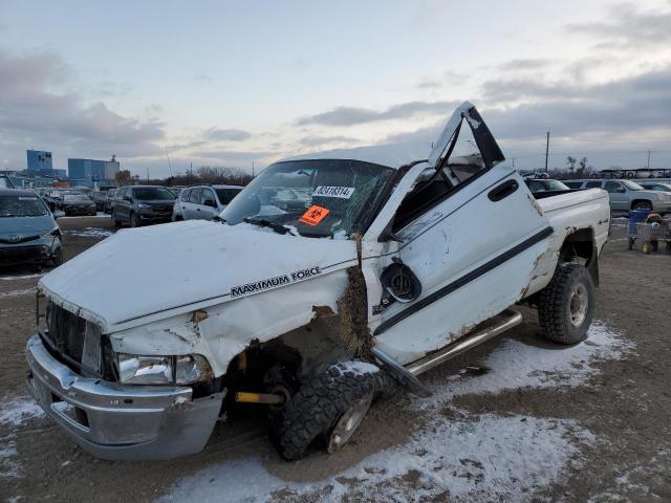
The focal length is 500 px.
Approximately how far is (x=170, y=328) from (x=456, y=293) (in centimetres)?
203

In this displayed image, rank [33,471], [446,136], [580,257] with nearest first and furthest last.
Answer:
[33,471], [446,136], [580,257]

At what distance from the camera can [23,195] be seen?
10.4 m

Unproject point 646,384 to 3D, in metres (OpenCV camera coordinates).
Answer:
(2.61, 1.11, 4.19)

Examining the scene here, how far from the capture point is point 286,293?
2854 mm

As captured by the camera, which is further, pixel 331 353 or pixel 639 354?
pixel 639 354

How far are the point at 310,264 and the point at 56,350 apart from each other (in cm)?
160

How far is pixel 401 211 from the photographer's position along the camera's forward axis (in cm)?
401

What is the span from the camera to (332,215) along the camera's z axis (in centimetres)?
347

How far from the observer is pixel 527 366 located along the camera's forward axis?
4.62m

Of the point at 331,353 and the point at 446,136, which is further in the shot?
the point at 446,136

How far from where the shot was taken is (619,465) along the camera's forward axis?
118 inches

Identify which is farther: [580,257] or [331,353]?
[580,257]

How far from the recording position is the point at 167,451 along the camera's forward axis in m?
2.54

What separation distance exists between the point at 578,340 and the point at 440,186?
2322 mm

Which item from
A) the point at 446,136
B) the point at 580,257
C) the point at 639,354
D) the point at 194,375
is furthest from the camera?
the point at 580,257

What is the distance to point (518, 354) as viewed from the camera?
4.92 meters

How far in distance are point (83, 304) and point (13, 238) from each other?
26.3ft

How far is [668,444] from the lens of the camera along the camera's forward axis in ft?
10.6

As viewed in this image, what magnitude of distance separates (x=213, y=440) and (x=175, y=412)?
101 cm

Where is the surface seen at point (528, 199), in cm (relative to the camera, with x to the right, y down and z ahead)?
(165, -44, 425)

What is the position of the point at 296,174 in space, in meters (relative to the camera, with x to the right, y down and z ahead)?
(-0.33, -0.64, 4.18)

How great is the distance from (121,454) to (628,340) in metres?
5.03
